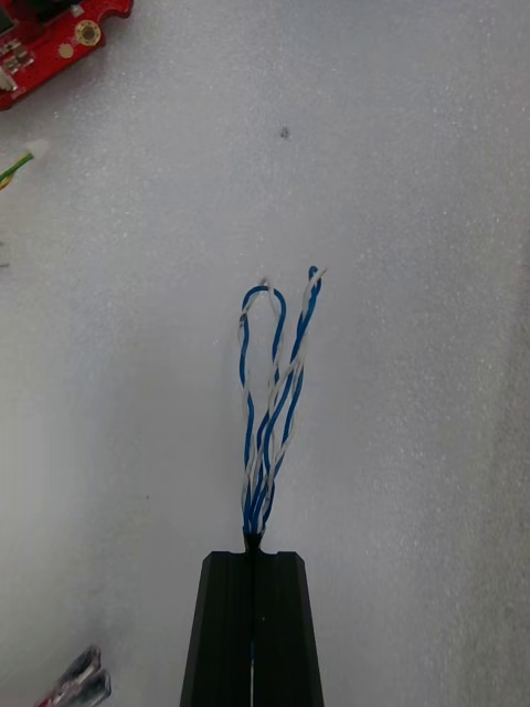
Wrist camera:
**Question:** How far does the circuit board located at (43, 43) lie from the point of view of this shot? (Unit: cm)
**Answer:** The circuit board located at (43, 43) sits about 10.7 centimetres away.

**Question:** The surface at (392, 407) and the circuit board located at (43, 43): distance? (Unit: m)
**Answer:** 0.131 metres or so.

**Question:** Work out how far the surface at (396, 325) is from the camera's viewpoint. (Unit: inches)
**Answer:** Maybe 4.8 inches.

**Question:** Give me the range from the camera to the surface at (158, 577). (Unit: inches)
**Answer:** Its depth is about 5.2 inches.

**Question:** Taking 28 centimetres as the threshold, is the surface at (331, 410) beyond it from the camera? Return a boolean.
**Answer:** false

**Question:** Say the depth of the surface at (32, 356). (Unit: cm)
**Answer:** About 12.5 centimetres from the camera.

